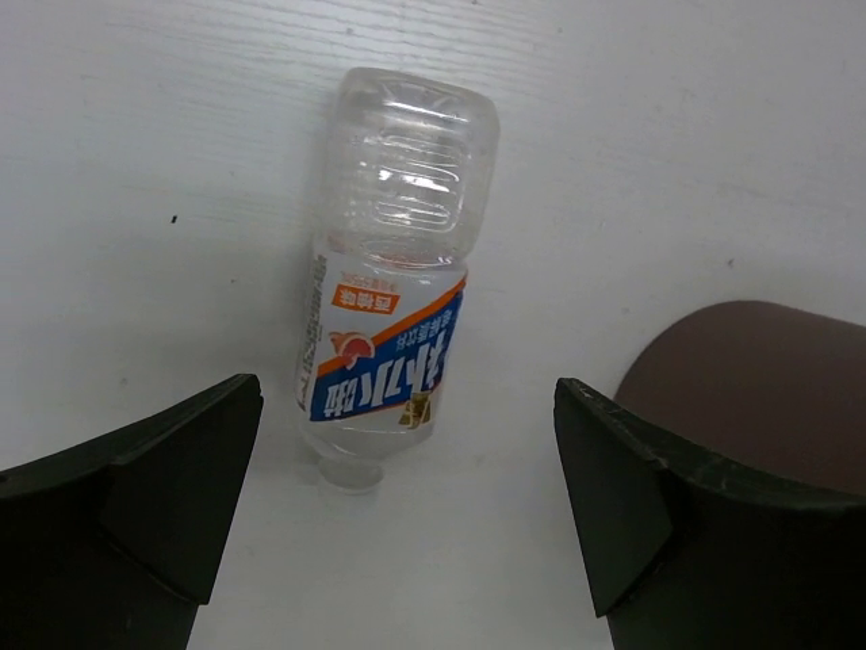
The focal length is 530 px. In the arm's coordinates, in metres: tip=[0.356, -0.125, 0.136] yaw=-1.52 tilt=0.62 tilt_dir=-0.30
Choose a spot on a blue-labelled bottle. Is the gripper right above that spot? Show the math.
Blue-labelled bottle: pixel (394, 271)
Spot straight below the gripper: (371, 325)
Gap right in the image ≈ 0.009 m
Gap up in the image ≈ 0.021 m
Image right, in the arm's axes = (cos(yaw), sin(yaw)) = (cos(-1.52), sin(-1.52)) = (0.051, -0.999)
Image up, in the arm's axes = (-sin(yaw), cos(yaw)) = (0.999, 0.051)
Move = gap right × image right + gap up × image up = 0.009 × (0.051, -0.999) + 0.021 × (0.999, 0.051) = (0.021, -0.008) m
Target = tip + move = (0.356, -0.125) + (0.021, -0.008) = (0.377, -0.133) m
Length of the move = √(0.021² + (-0.008)²) = 0.022 m
Lined up (within 0.02 m)? 0.022 ≥ 0.02, so no
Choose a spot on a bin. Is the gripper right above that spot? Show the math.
Bin: pixel (758, 393)
Spot straight below the gripper: (371, 325)
Gap right in the image ≈ 0.173 m
Gap up in the image ≈ -0.040 m
Image right, in the arm's axes = (cos(yaw), sin(yaw)) = (cos(-1.52), sin(-1.52)) = (0.051, -0.999)
Image up, in the arm's axes = (-sin(yaw), cos(yaw)) = (0.999, 0.051)
Move = gap right × image right + gap up × image up = 0.173 × (0.051, -0.999) + (-0.040) × (0.999, 0.051) = (-0.031, -0.175) m
Target = tip + move = (0.356, -0.125) + (-0.031, -0.175) = (0.325, -0.300) m
Length of the move = √((-0.031)² + (-0.175)²) = 0.178 m
Lined up (within 0.02 m)? 0.178 ≥ 0.02, so no
